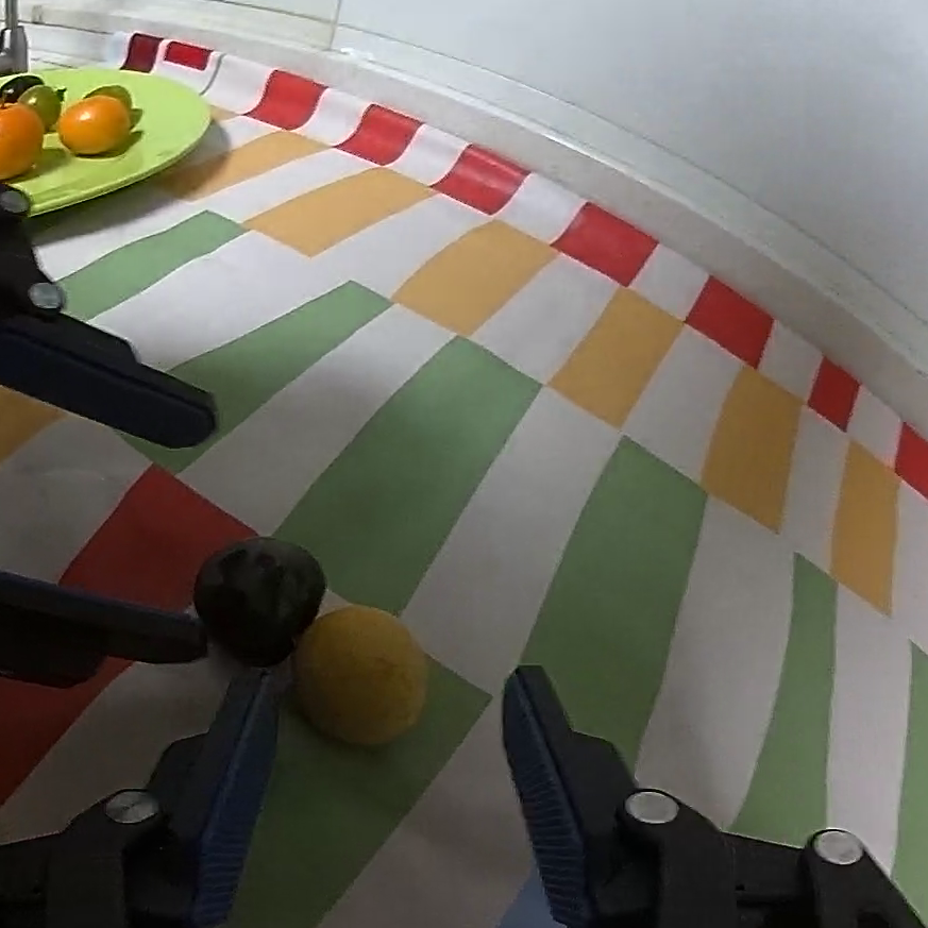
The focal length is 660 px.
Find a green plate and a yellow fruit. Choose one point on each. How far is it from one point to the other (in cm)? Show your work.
Green plate: at (157, 144), depth ≈ 26.1 cm
Yellow fruit: at (361, 675), depth ≈ 12.5 cm
Gap across the image ≈ 22.9 cm
Depth gap = 26.1 - 12.5 = 13.6 cm
Distance = √(gap across the image² + depth gap²) = √(22.9² + 13.6²) = 26.6 cm
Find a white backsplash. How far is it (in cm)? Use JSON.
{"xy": [593, 43], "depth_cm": 26.1}
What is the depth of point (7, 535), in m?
0.145
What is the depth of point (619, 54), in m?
0.259
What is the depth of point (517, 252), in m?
0.285
